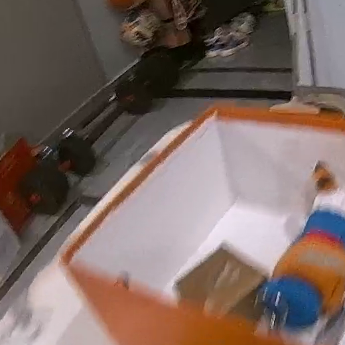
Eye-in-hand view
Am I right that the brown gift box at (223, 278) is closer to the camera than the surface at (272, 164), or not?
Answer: yes
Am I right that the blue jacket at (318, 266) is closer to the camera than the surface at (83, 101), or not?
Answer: yes
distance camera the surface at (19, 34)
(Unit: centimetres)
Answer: 233.7 cm
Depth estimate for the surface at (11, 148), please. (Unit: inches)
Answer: 81.3 in
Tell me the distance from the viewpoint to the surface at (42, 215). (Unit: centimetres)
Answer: 210.9 cm
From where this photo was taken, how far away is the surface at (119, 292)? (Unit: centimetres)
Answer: 32.0 cm
